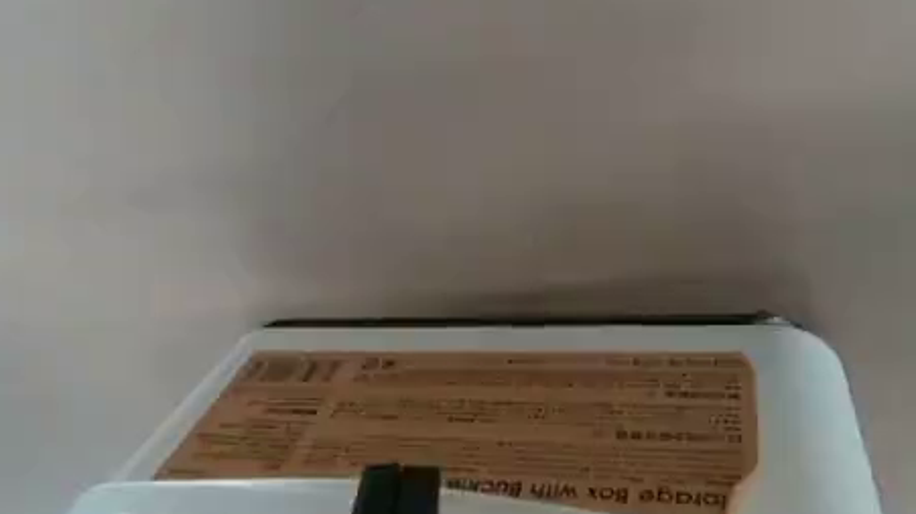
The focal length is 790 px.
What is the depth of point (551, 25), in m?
0.203
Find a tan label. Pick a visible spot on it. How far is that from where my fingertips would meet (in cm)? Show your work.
Where the fingertips would meet: pixel (406, 498), depth ≈ 15.6 cm
Tan label: pixel (620, 433), depth ≈ 19.4 cm
Forward = object depth − fingertip depth = 19.4 − 15.6 = 3.8 cm
Right of the fingertips ≈ 5.1 cm
Down from the fingertips ≈ -0.3 cm
Total distance = √(forward² + right² + down²) = √(3.8² + 5.1² + (-0.3)²) = 6.4 cm
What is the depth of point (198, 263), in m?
0.283
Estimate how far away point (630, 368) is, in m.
0.218
